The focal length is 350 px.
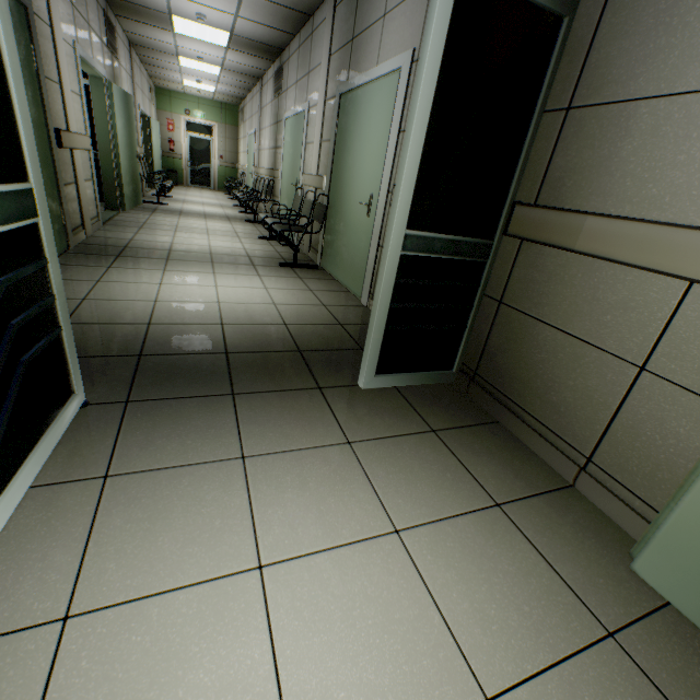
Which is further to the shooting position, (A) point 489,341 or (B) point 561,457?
(A) point 489,341

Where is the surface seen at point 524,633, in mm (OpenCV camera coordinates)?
(528, 858, 1059)

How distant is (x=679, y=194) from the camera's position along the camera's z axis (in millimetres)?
1303

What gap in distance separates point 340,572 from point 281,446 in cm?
62

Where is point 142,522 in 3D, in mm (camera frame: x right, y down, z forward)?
(-704, 585, 1189)

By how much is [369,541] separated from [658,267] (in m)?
1.49

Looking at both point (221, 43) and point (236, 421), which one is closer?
point (236, 421)

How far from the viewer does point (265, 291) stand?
3.66 meters

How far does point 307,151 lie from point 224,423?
529 cm

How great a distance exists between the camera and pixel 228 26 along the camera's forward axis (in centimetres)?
616

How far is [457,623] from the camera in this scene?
105 centimetres

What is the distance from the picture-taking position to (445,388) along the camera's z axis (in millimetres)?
2365

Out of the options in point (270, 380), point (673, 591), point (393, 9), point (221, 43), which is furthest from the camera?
point (221, 43)

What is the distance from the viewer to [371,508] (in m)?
1.39

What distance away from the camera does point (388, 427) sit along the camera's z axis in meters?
1.88

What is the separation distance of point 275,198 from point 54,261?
745cm

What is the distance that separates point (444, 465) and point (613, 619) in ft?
2.45

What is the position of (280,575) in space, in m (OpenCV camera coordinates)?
(-0.22, 0.71, 1.10)

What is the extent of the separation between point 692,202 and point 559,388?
900 mm

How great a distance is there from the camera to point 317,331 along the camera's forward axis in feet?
9.53

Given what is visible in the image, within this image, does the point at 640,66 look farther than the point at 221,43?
No

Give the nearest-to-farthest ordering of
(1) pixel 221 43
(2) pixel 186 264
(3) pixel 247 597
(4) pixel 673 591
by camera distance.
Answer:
1. (3) pixel 247 597
2. (4) pixel 673 591
3. (2) pixel 186 264
4. (1) pixel 221 43

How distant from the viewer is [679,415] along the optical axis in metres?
1.32
